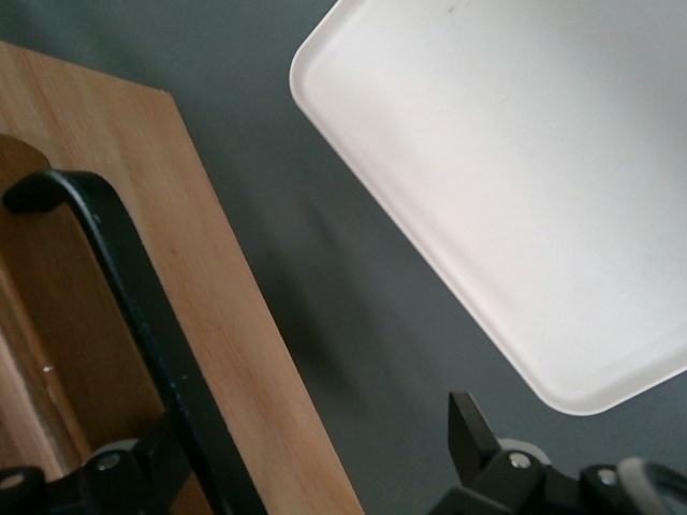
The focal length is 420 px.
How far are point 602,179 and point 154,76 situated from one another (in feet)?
1.399

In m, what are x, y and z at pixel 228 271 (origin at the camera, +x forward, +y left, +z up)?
(0.198, 0.058, -0.007)

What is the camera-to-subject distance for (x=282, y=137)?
386mm

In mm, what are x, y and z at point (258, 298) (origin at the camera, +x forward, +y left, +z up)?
(209, 46, -21)

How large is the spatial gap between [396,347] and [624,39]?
294 millimetres

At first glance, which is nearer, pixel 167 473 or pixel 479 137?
pixel 167 473

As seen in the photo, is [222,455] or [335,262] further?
[335,262]

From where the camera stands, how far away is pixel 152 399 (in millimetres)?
142

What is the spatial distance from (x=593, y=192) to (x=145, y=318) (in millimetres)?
313

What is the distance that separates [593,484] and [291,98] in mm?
363

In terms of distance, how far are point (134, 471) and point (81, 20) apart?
1.706ft

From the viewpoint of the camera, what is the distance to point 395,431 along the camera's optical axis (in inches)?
15.76

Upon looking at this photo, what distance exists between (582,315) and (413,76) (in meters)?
0.234

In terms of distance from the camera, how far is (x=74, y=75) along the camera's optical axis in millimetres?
169

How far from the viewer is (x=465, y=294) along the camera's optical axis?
0.352m

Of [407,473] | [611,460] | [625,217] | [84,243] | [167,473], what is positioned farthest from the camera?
[407,473]

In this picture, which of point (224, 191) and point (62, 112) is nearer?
point (62, 112)

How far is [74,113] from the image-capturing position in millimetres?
161

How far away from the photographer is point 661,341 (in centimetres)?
30.7

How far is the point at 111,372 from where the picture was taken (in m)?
0.134

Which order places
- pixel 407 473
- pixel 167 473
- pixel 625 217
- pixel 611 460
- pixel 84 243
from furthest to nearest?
pixel 407 473 > pixel 611 460 > pixel 625 217 > pixel 84 243 > pixel 167 473

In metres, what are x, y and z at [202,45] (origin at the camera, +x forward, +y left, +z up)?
(0.398, 0.142, 0.206)

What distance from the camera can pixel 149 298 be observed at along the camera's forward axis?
0.382 feet
